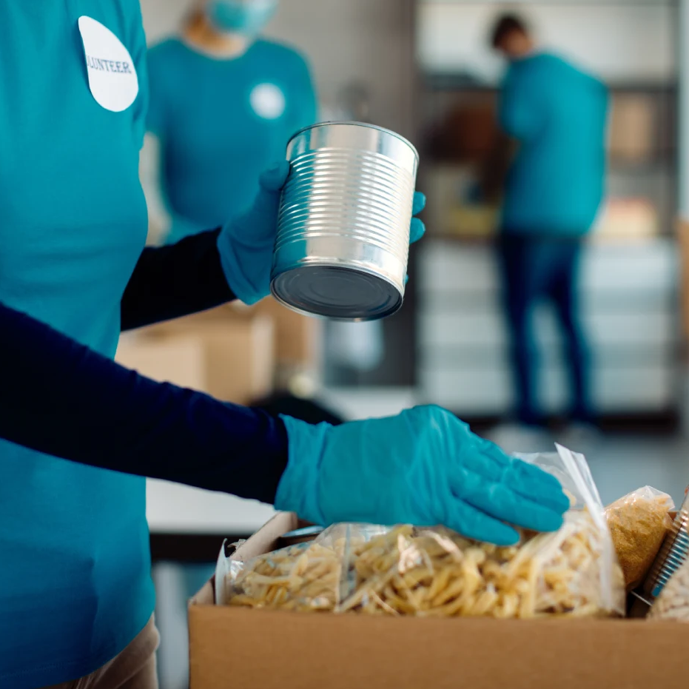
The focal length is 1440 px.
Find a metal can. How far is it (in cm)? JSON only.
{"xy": [343, 223], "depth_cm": 96.0}
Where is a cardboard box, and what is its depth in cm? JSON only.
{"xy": [285, 330], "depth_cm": 254.2}
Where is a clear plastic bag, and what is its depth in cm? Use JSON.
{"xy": [448, 567], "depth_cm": 90.7}
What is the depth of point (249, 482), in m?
0.91
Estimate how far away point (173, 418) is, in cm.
88.8
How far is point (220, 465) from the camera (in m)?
0.90
